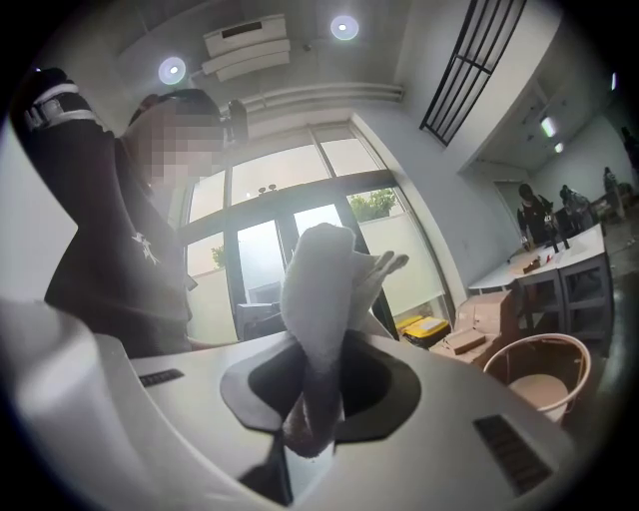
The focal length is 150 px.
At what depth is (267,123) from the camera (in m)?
2.400

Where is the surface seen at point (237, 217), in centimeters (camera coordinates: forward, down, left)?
(197.7, -55.6, 123.3)

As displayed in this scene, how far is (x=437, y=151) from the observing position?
2.069 m

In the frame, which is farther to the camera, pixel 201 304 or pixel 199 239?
pixel 199 239

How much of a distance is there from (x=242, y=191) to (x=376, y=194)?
2189 mm

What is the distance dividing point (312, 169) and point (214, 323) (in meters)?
2.740

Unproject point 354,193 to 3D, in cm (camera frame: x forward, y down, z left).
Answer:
(218.1, -95.5, -49.9)

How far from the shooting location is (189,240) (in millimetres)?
1958

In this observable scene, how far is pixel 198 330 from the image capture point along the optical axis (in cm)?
160.3

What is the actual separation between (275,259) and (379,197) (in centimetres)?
180.2

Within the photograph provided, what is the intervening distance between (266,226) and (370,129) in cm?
254.4

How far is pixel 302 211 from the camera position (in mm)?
2013

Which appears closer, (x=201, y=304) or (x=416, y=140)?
(x=201, y=304)

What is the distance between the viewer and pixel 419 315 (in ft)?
5.402

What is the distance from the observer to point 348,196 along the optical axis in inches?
85.44

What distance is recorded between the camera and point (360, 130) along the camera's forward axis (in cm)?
252.9

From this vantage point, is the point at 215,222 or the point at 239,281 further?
the point at 215,222

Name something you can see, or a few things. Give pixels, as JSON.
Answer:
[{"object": "cloth", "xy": [319, 278]}]
